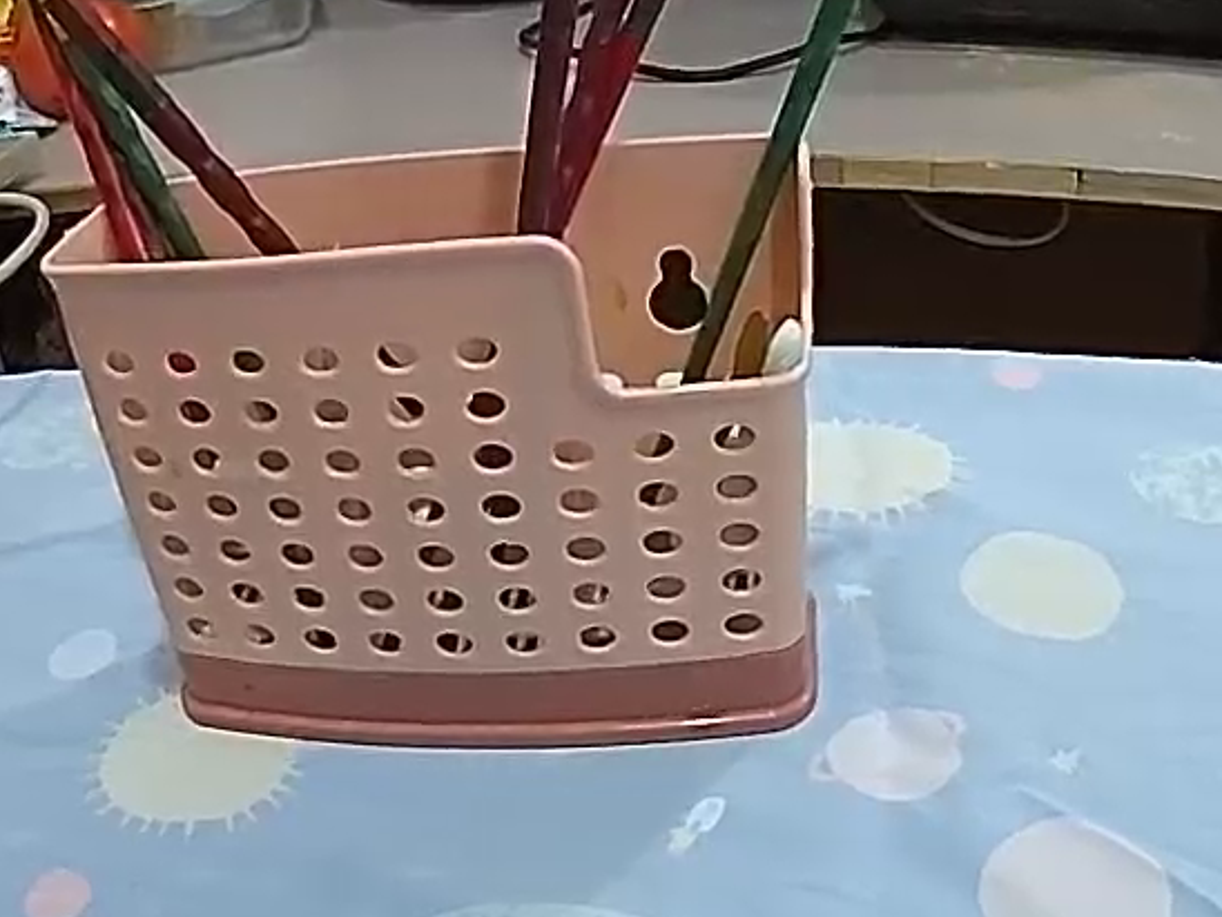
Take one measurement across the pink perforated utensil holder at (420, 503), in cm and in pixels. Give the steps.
True size ≈ 15.8 cm
Edges: (414, 157), (456, 745)
Apparent size = √((456 - 414)² + (745 - 157)²) = 589 px
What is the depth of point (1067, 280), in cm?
77.1
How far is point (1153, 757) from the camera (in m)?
0.352
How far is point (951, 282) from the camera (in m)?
0.773
